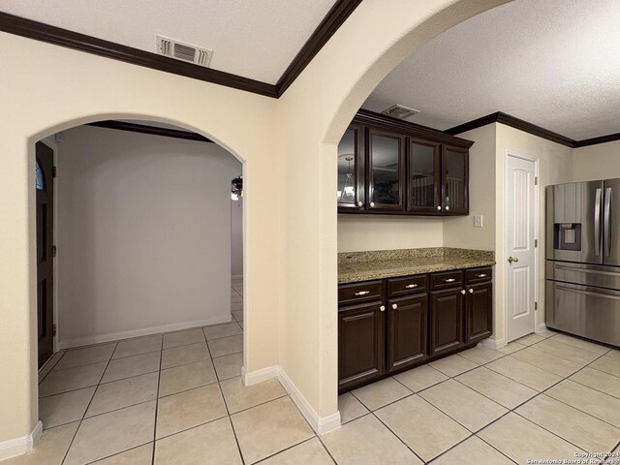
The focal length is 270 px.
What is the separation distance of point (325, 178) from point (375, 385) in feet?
5.85

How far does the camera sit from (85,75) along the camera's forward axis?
1.79 metres

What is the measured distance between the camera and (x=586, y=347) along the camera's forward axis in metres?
3.04

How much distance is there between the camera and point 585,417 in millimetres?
1905

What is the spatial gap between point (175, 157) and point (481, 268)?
12.5ft

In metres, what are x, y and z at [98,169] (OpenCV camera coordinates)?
(-2.38, -0.71, 3.06)

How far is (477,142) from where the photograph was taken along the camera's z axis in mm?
3135

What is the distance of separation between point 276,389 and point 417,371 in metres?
1.29

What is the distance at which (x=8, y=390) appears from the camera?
5.25 ft

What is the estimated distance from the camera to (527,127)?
3172 millimetres

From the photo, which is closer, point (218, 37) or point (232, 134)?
point (218, 37)

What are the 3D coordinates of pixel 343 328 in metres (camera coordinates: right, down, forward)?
(0.25, 0.73, 2.06)

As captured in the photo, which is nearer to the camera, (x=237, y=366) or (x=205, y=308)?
(x=237, y=366)

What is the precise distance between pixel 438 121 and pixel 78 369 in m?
4.48

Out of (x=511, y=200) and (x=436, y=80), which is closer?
(x=436, y=80)

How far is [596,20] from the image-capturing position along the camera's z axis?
1620mm

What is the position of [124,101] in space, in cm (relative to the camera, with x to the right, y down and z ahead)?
(-129, -91, 189)

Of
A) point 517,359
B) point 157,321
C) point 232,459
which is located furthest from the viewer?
point 157,321

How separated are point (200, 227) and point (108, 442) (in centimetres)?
237

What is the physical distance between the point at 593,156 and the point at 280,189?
4.38 meters

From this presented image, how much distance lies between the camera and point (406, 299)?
2355 mm

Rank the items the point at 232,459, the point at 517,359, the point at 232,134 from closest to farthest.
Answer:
1. the point at 232,459
2. the point at 232,134
3. the point at 517,359

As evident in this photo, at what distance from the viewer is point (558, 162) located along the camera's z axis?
365 centimetres
